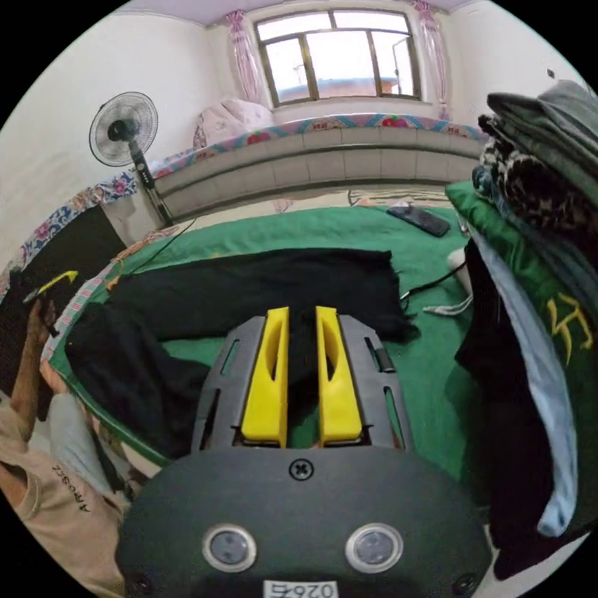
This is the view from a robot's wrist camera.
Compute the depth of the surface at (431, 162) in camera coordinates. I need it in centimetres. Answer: ~104.4 centimetres
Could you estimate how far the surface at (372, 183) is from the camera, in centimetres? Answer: ~124.9 centimetres
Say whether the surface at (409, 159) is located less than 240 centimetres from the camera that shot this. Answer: yes
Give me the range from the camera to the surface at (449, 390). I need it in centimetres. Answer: ~23.6 centimetres
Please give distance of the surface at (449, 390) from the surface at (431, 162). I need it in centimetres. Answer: ~152.3 centimetres
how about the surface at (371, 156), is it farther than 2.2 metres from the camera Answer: no
